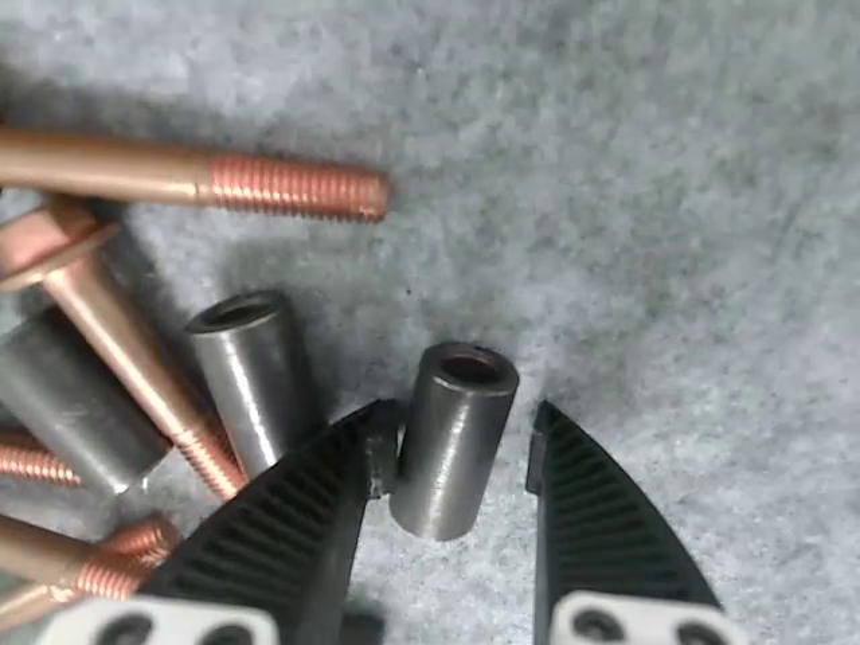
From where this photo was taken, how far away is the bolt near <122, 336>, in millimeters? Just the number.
106
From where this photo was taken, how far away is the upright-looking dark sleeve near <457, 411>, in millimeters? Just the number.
102
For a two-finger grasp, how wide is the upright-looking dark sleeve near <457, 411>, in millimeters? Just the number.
17
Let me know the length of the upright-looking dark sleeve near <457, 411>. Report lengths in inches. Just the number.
1.5
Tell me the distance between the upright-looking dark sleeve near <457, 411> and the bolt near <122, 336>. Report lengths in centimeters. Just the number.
6.0
